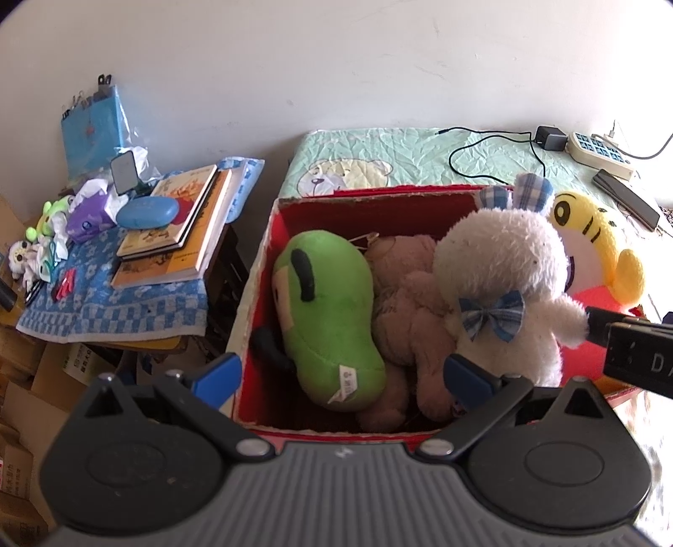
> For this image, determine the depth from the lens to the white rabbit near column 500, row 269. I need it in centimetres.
Along the camera's viewing axis, the white rabbit near column 500, row 269 is 14.1 centimetres out.
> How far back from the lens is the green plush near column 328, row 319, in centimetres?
The green plush near column 328, row 319 appears at a camera distance of 18.8 centimetres.
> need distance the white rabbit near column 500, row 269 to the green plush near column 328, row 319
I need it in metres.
The 3D distance between the white rabbit near column 500, row 269 and the green plush near column 328, row 319 comes to 0.102 metres.
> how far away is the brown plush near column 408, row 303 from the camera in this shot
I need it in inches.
The camera is separated from the brown plush near column 408, row 303 by 8.4 inches.
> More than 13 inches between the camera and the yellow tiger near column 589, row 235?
no
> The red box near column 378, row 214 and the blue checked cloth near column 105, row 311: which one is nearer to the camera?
Comparing the red box near column 378, row 214 with the blue checked cloth near column 105, row 311, the nearer to the camera is the red box.
